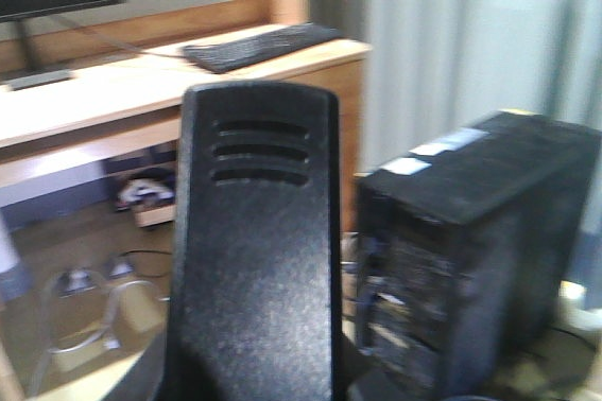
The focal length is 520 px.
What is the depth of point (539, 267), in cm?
126.8
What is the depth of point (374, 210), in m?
1.104
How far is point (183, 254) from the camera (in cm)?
10.2
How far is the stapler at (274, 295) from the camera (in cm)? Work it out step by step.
Real size ≈ 3.2 cm
Opposite edges: (171, 295), (340, 295)
Size in pixels = 340 - 171 = 169 px
Distance = focal length · real size / size in pixels = 520 · 3.2 / 169 = 9.8 cm
